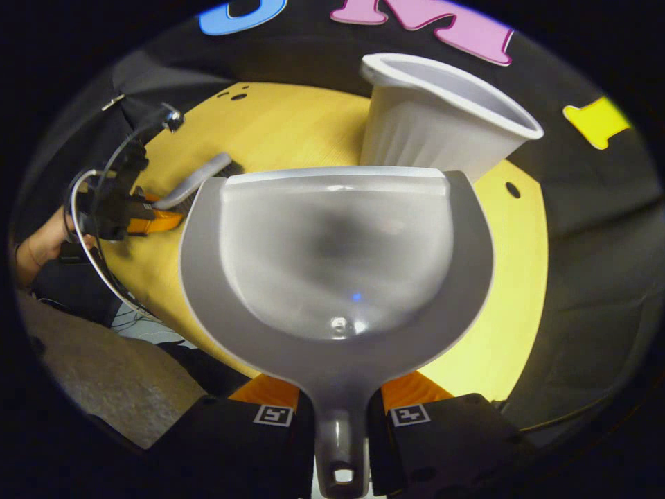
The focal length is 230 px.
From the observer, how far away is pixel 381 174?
0.509 feet

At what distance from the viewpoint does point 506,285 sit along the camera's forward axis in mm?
308

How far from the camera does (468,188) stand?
0.139m

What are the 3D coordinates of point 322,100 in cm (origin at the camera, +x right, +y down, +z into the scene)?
(-3.0, -45.6, 47.2)

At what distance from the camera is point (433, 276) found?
5.59 inches

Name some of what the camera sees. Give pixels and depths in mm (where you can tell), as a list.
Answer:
- garbage bin (440, 118)
- dustpan (337, 263): 151 mm

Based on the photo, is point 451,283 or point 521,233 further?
point 521,233

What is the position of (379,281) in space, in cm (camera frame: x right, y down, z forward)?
(3.2, 2.4, 14.5)

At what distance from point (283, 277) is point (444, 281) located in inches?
4.38

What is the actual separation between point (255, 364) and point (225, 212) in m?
0.131

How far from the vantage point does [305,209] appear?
0.161 meters

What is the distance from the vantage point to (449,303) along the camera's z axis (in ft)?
0.394

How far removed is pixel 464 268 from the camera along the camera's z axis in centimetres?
12.7

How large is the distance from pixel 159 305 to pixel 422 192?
400 millimetres

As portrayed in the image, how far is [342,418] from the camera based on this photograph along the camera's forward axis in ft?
0.219

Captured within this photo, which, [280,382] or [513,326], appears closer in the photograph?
[280,382]

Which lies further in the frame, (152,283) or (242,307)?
(152,283)

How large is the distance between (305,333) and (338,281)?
4.5 cm
